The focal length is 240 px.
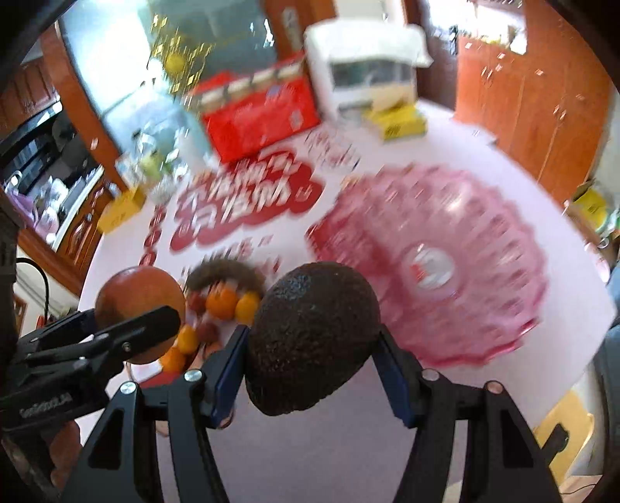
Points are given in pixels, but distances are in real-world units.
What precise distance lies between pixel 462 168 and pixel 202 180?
0.612 m

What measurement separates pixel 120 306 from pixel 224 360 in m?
0.077

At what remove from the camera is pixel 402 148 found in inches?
17.61

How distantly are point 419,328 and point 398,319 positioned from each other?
2.8 centimetres

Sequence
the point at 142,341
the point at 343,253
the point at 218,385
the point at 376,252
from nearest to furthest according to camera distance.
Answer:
the point at 218,385, the point at 142,341, the point at 343,253, the point at 376,252

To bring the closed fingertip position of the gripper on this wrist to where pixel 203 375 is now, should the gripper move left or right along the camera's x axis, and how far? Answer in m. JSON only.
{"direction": "left", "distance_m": 0.040}

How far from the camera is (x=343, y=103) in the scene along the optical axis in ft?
1.558

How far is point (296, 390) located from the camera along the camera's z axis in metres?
0.085

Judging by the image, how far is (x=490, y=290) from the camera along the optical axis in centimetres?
22.6

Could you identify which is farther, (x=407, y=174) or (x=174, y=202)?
(x=174, y=202)

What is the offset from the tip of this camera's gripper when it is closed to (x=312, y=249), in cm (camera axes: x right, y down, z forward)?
(0.2, -6.1, 20.9)

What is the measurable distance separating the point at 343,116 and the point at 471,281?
49.2 centimetres

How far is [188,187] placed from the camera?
0.537 meters

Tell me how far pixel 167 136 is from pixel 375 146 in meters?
0.577

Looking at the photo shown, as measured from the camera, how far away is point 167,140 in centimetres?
53.3

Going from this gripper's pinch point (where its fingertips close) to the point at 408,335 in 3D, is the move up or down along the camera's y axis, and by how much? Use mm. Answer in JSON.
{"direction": "down", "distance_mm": 38}

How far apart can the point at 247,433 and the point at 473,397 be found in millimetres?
246

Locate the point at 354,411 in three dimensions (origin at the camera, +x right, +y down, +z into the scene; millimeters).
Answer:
(46, 152, 211)

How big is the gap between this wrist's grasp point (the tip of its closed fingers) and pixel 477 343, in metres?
0.163

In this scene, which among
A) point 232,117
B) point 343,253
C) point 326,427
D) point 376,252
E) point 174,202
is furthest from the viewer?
point 174,202

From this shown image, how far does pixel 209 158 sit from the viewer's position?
60.8cm

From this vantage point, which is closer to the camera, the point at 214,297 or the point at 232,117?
the point at 214,297

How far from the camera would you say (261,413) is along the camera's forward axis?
0.226m

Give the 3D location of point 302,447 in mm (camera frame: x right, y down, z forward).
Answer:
(-9, 192, 198)

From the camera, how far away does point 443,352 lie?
0.170m

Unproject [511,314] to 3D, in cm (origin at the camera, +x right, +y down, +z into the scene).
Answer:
(21.1, 5.0, 17.9)

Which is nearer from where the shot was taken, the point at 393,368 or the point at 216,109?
the point at 393,368
